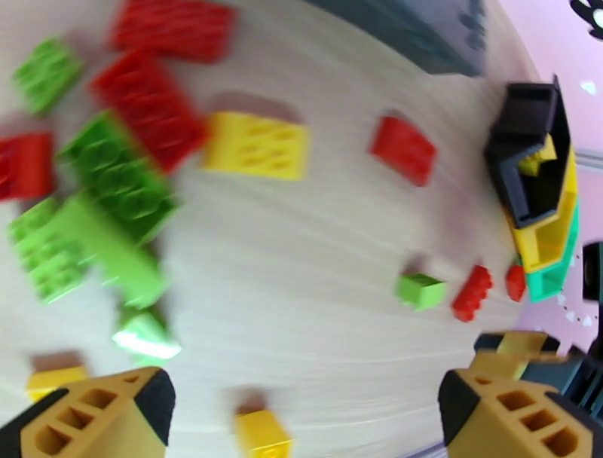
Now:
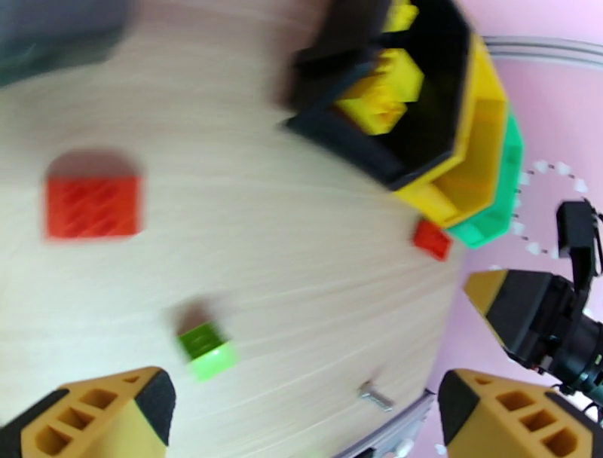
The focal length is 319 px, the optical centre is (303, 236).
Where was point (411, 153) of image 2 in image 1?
[532, 207]
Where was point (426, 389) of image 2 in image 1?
hidden
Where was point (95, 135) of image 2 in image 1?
[412, 114]
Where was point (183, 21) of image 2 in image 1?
[455, 76]
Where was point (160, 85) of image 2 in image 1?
[443, 107]
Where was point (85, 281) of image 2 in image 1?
[374, 202]
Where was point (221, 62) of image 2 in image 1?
[465, 111]
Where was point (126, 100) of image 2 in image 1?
[428, 105]
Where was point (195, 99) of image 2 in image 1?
[454, 126]
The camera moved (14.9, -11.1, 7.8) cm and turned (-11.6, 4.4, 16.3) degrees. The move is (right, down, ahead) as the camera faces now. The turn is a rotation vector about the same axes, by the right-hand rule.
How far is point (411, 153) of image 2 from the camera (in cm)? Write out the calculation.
Same point in image 1: (532, 207)
Lens distortion: too large to triangulate
Depth by eye ~ 24.0 cm
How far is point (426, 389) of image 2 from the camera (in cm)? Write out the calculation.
Same point in image 1: hidden, so can't triangulate
Depth by eye ~ 61.2 cm
